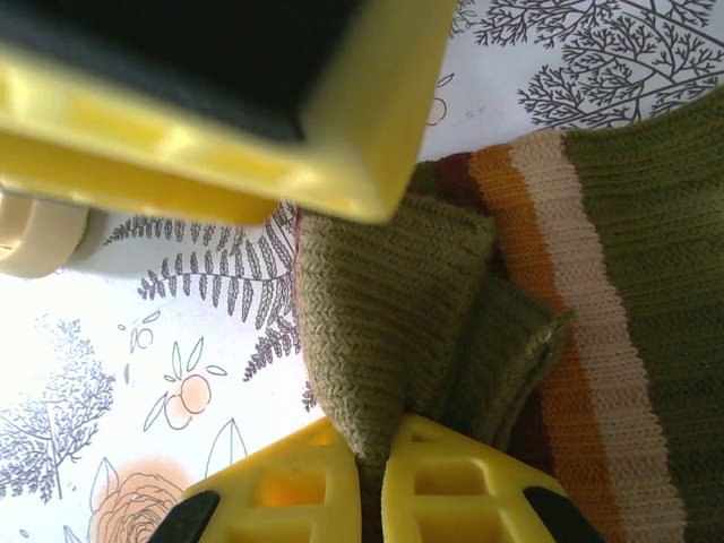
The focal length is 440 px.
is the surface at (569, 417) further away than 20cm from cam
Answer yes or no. No
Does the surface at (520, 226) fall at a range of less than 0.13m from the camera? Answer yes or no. Yes
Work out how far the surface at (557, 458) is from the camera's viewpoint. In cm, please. 8.7cm
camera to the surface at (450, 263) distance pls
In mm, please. 86mm
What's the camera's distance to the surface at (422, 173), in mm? 101mm
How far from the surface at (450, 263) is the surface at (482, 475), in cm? 3.8cm
